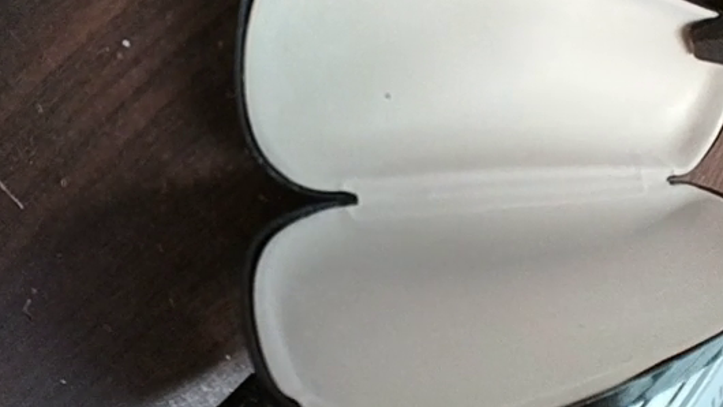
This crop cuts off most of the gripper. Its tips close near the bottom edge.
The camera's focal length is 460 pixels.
Tell me the horizontal and vertical moves to align the end effector with the case at (x=489, y=103). Report lengths in cm. Reply in plain English.
Aiming the tool tip at the case at (x=489, y=103) without moving forward requires 2 cm right and 5 cm up.
how far ahead along the gripper direction is the case at (x=489, y=103)
Report lengths in cm. Reply in plain English.
Moving straight along its axis, the tool tip reaches the level of the case at (x=489, y=103) after 4 cm.
